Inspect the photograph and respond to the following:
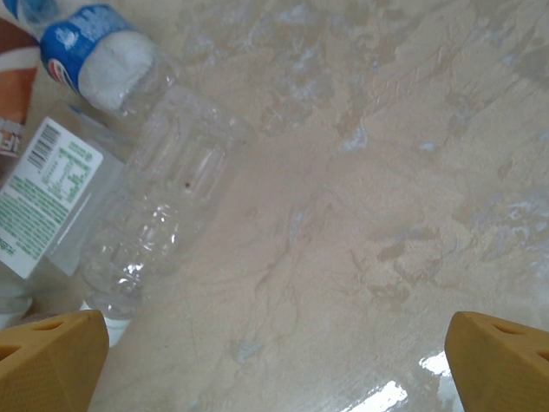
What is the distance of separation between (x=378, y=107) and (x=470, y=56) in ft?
0.223

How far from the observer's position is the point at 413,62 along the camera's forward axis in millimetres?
230

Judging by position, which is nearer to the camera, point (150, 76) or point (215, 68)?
point (150, 76)

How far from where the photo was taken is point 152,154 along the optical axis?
0.618 feet

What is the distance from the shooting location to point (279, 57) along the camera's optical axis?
0.799ft

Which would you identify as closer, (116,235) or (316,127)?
(116,235)

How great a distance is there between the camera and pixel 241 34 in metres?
0.249

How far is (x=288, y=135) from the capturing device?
0.239 metres

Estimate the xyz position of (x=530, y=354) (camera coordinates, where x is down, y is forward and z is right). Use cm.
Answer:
(2.9, 6.7, 5.1)

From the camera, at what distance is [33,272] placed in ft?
0.699

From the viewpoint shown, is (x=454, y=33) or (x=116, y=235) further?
(x=454, y=33)

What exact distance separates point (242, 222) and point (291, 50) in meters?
0.127

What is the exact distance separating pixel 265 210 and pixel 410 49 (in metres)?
0.147

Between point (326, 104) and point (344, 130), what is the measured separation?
22 millimetres

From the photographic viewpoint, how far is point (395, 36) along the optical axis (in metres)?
0.233

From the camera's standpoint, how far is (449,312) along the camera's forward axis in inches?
8.53

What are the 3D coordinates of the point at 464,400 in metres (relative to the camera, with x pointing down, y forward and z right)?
(0.049, 0.086, 0.048)

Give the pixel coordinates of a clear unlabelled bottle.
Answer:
[162,198]
